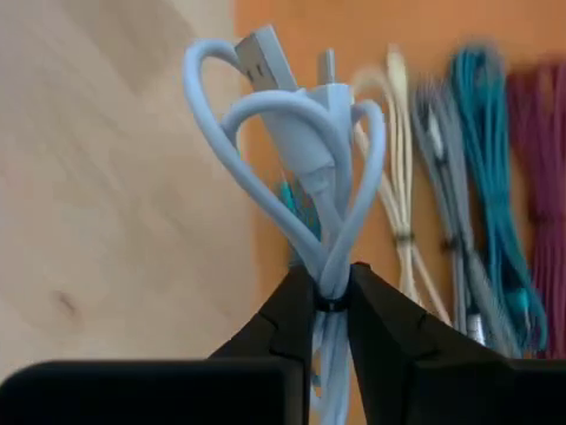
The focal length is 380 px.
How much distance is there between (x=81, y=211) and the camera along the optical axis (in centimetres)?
22.3

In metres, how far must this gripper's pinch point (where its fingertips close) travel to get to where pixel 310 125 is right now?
0.04

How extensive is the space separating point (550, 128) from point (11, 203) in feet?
0.98

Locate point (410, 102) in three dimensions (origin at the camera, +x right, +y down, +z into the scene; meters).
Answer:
(0.069, -0.059, 0.204)

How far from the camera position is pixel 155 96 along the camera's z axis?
0.713ft

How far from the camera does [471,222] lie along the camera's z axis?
0.20m

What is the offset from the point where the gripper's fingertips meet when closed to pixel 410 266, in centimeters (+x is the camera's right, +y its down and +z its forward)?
(5.9, 1.1, 10.3)

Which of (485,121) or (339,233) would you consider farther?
(485,121)

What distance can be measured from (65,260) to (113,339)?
5.5cm

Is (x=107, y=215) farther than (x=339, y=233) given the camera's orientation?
Yes

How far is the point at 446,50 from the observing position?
0.21 meters

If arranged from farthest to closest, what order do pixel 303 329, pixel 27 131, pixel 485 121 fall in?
pixel 27 131 > pixel 485 121 > pixel 303 329

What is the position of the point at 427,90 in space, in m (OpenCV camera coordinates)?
(0.077, -0.065, 0.201)

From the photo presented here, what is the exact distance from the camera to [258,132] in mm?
216

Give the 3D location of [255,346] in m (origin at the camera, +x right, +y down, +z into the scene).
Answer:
(-0.004, 0.022, 0.062)

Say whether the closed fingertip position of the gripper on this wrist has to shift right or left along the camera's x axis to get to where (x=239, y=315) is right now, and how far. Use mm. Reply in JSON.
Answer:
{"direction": "left", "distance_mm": 37}

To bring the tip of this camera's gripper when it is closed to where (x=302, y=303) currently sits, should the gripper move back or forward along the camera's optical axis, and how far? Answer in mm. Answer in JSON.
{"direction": "back", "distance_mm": 30}

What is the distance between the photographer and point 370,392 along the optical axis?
0.08m

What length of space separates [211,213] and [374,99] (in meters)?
0.11

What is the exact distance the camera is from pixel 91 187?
222mm

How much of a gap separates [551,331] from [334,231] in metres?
0.17

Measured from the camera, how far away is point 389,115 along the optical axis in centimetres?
20.7

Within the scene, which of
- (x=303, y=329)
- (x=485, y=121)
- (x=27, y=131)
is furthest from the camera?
(x=27, y=131)

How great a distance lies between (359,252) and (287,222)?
0.13 m

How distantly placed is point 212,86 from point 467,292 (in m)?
0.18

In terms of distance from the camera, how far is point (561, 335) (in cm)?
19.3

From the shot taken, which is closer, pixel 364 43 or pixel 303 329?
pixel 303 329
